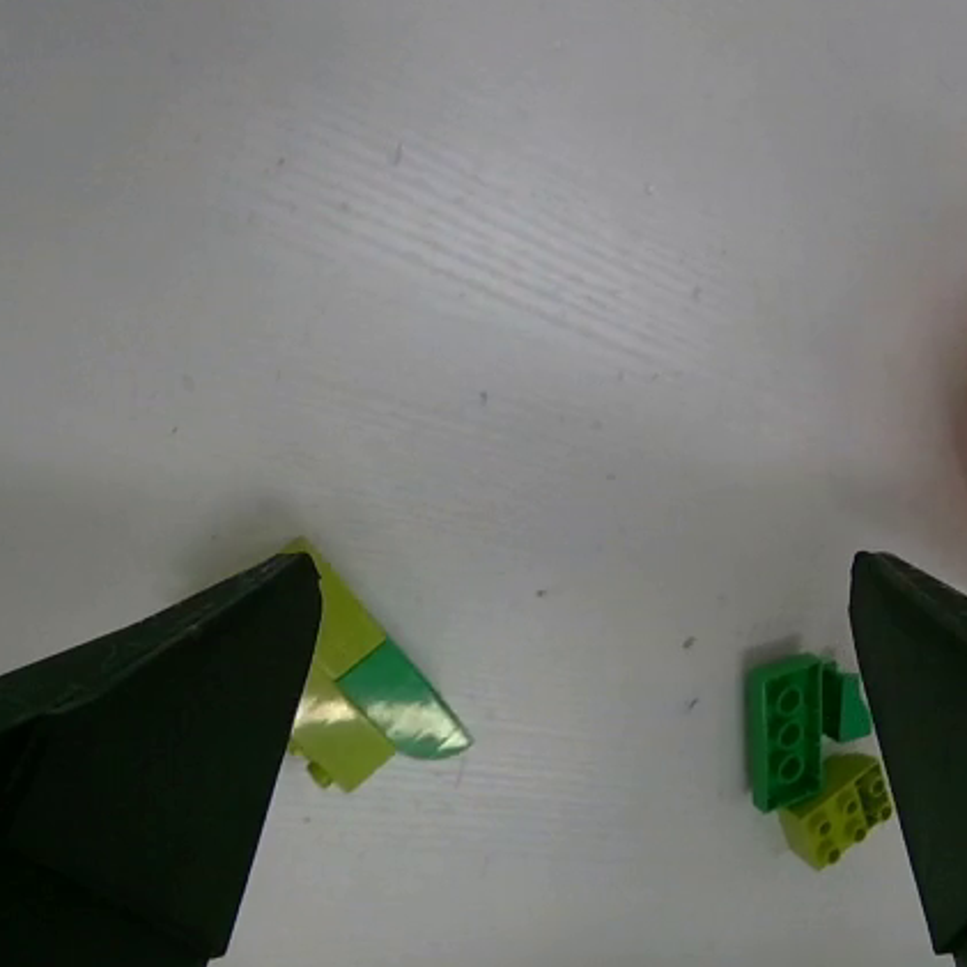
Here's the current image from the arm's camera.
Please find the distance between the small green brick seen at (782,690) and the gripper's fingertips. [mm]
246
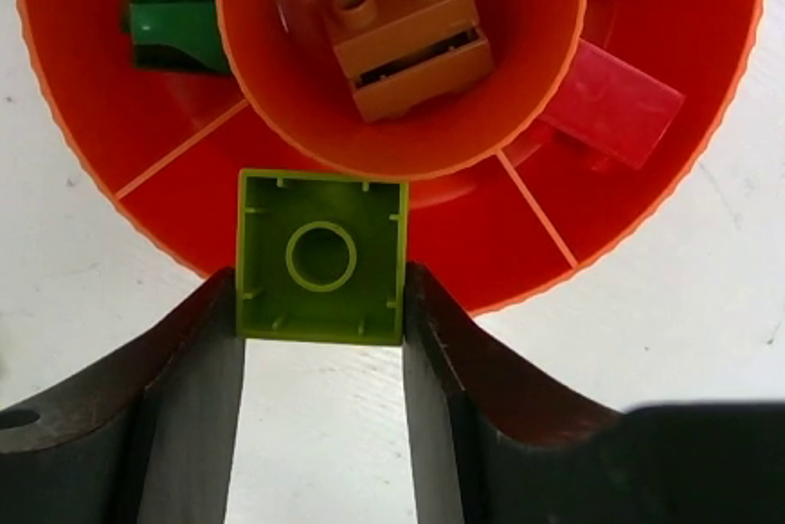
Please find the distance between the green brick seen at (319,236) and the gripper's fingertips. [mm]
16
